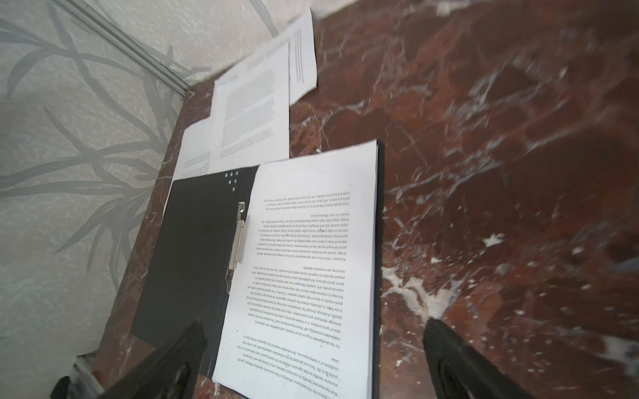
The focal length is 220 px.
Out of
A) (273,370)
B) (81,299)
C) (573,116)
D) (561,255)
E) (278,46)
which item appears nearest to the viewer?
(561,255)

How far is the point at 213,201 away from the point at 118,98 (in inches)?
17.78

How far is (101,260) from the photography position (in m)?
0.57

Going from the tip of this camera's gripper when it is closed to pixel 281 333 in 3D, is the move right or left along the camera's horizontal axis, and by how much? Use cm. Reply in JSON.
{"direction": "left", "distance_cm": 3.5}

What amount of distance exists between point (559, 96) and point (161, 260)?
628 millimetres

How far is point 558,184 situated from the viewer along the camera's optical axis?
18.9cm

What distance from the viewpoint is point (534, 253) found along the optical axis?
184 mm

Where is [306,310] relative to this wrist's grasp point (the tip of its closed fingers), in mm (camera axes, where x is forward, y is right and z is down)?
(173, -5, 71)

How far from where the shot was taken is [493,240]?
200 millimetres

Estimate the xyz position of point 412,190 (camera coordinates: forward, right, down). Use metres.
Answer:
(0.249, 0.111, -0.011)

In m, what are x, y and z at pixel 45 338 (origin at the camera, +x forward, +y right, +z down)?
(0.490, -0.580, 0.282)

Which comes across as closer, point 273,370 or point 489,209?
point 489,209

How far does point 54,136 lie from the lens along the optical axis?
50.6 cm

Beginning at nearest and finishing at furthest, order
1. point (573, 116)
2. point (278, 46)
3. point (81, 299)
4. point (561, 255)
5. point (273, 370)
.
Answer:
1. point (561, 255)
2. point (573, 116)
3. point (273, 370)
4. point (278, 46)
5. point (81, 299)

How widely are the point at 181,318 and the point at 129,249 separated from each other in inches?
14.73

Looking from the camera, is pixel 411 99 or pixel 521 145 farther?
pixel 411 99

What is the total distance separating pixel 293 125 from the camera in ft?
1.26

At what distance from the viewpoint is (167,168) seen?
0.58 meters

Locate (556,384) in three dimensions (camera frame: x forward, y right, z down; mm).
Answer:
(158, 173, 121)

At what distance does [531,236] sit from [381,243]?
0.407 ft

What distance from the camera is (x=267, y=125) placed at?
1.372 feet

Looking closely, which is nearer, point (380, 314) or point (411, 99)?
point (380, 314)

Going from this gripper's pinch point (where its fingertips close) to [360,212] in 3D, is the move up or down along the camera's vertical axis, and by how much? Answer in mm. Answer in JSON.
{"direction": "up", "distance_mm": 38}

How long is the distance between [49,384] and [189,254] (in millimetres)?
455

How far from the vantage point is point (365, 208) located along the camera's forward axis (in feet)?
0.88

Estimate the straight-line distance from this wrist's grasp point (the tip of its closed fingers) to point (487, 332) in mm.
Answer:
178

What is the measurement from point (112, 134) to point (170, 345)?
72.9cm
